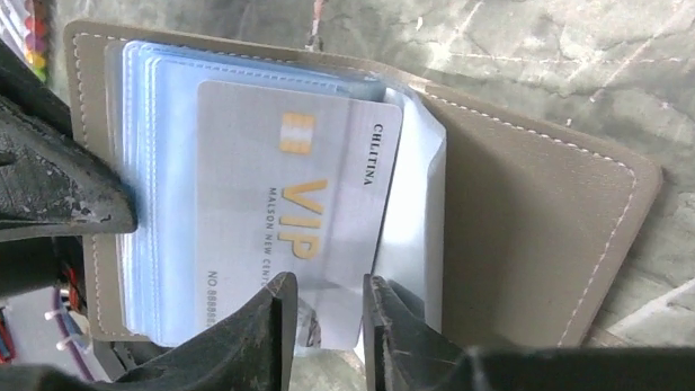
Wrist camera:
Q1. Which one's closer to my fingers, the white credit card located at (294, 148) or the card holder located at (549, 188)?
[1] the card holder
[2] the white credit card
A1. 2

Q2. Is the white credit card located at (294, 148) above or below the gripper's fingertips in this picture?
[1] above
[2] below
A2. 1

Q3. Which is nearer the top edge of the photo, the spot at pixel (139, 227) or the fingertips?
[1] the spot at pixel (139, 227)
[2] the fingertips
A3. 1

